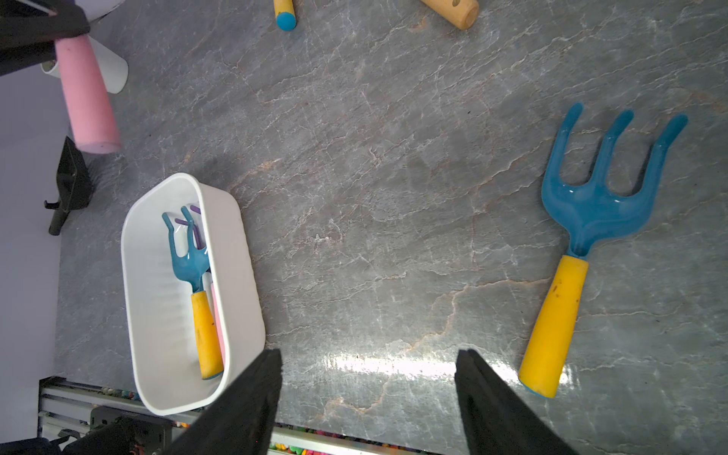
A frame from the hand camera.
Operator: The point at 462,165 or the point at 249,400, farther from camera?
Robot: The point at 462,165
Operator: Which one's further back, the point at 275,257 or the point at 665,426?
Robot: The point at 275,257
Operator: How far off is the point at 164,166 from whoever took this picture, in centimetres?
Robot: 42.7 centimetres
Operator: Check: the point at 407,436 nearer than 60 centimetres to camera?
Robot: Yes
